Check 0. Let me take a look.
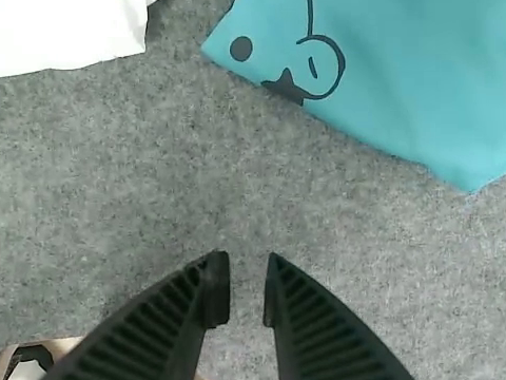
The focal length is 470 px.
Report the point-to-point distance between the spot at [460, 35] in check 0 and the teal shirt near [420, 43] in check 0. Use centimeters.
1.7 cm

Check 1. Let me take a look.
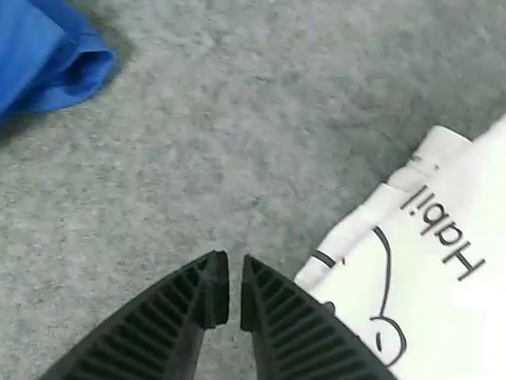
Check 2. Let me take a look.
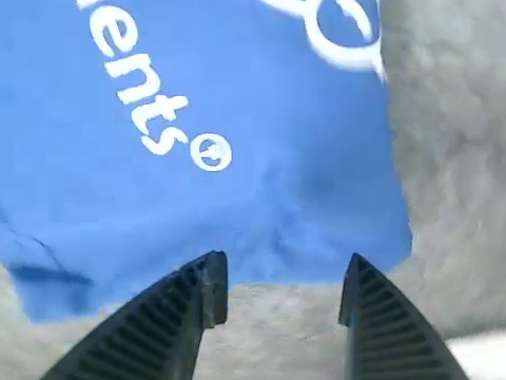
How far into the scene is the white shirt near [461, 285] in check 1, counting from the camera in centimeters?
27.1 cm

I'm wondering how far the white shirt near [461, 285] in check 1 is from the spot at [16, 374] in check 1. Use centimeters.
25.9 cm

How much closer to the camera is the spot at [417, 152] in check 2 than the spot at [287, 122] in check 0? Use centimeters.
5.2 cm

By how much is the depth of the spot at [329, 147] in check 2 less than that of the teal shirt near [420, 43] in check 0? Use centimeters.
3.1 cm

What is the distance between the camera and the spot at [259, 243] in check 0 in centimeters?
25.0 cm

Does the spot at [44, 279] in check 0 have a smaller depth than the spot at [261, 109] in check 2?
no

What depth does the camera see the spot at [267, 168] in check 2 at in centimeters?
18.4 cm

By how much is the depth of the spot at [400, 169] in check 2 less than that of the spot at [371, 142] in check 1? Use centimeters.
10.6 cm

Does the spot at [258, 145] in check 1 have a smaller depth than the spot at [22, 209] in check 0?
no

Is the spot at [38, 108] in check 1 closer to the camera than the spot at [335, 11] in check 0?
no

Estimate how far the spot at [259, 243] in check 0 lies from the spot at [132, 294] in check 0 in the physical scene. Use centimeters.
7.2 cm

